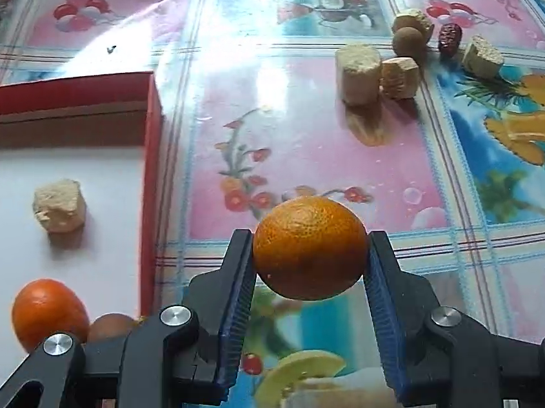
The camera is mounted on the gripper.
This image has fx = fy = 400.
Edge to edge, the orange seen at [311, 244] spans 3 centimeters.
